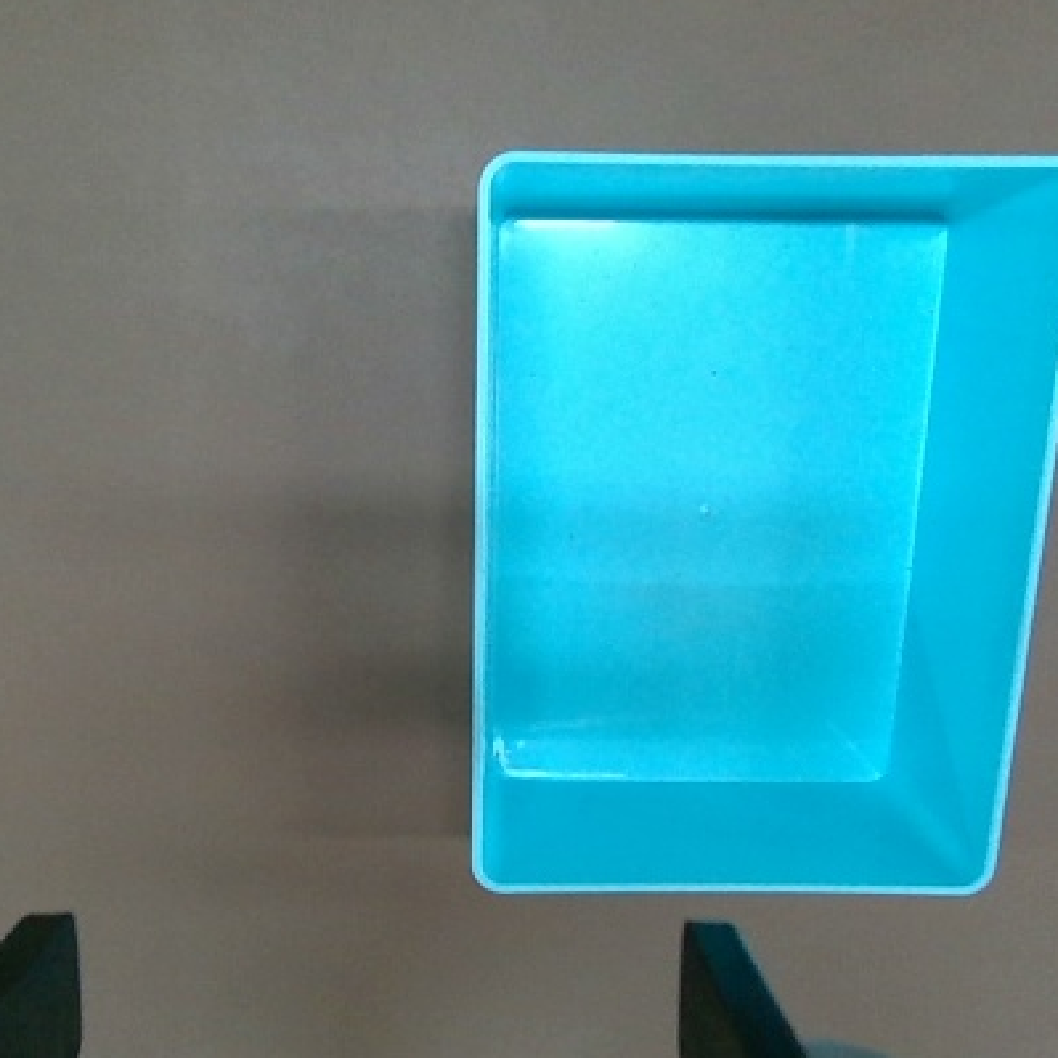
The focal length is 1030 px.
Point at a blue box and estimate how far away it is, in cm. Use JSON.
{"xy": [772, 391], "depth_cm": 51.4}
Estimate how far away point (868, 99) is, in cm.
48.0
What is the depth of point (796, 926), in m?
0.583
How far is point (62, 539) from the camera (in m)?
0.536
